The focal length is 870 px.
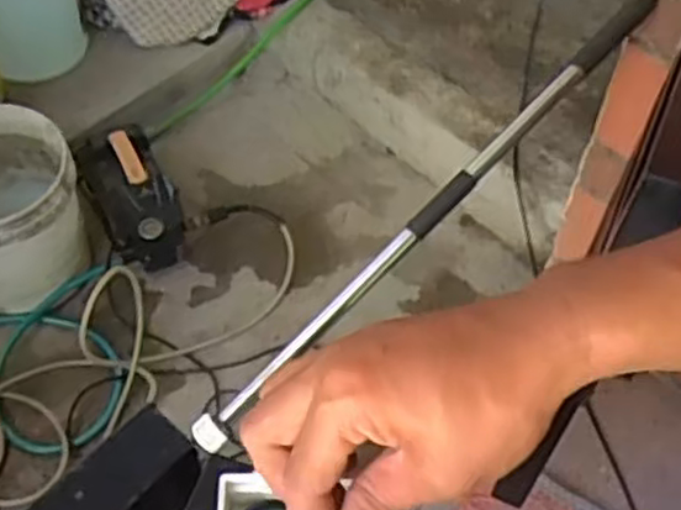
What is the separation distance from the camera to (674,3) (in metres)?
1.083

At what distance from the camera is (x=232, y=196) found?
1901 mm

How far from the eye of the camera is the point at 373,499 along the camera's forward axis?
0.370 metres

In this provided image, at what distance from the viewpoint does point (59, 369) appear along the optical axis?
159.8 cm

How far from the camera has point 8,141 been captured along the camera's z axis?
1651 millimetres

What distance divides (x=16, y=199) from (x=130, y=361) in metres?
0.400

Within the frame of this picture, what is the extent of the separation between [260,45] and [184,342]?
74.5 centimetres

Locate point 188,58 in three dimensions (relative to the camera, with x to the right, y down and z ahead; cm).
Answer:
(-35.3, -45.4, 200.5)

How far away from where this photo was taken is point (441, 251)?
1.792 m

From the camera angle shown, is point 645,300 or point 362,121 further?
point 362,121

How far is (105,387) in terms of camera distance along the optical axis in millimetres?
1591

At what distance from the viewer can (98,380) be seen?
1.588 m

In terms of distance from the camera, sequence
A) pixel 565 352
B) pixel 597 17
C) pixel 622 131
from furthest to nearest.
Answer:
pixel 597 17
pixel 622 131
pixel 565 352

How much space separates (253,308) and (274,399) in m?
1.319

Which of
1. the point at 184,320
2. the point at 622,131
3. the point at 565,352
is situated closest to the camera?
the point at 565,352

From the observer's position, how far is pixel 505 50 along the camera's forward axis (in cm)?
187.3

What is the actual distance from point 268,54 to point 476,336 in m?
1.740

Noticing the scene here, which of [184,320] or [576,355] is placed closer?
[576,355]

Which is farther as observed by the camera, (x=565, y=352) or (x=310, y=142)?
(x=310, y=142)

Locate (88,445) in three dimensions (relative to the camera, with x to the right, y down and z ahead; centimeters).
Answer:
(-45.6, 34.3, 156.2)

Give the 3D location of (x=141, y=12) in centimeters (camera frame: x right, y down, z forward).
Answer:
(-44.9, -54.5, 195.1)

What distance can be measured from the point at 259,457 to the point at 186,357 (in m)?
1.295

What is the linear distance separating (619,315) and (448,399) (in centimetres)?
7.7
